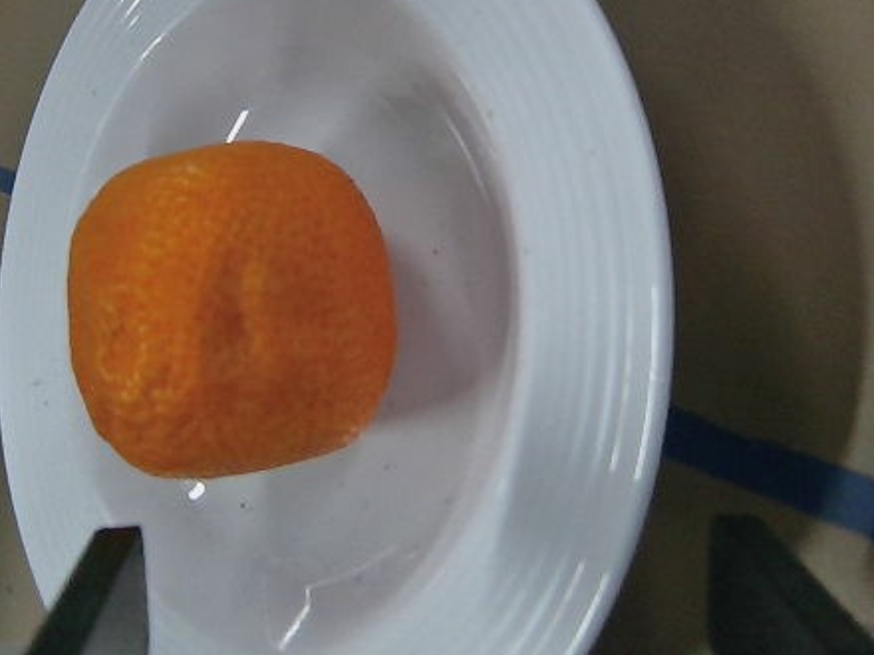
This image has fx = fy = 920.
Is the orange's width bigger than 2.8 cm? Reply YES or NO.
YES.
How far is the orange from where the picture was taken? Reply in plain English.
It's roughly 17.1 cm from the lens.
